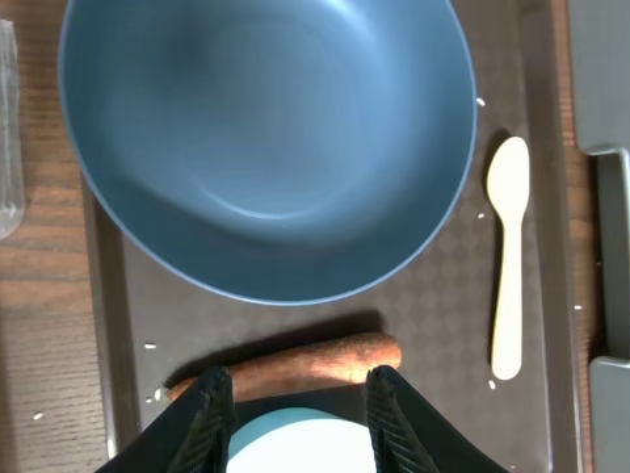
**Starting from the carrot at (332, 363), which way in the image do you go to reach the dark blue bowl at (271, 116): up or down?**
up

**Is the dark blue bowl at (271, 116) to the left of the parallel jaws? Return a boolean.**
true

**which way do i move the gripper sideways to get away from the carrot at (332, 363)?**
left

